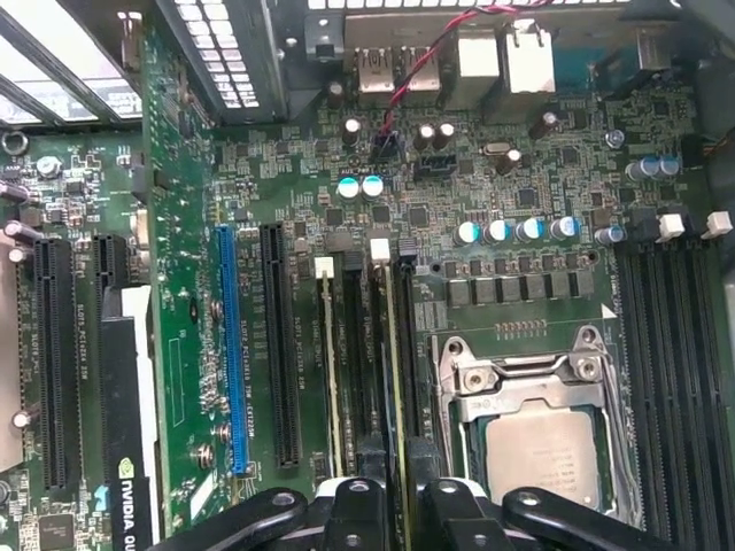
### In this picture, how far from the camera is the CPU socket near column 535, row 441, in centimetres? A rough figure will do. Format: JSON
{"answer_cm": 17}

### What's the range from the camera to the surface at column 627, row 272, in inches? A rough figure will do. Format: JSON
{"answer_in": 7}

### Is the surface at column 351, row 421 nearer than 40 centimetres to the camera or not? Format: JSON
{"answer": true}

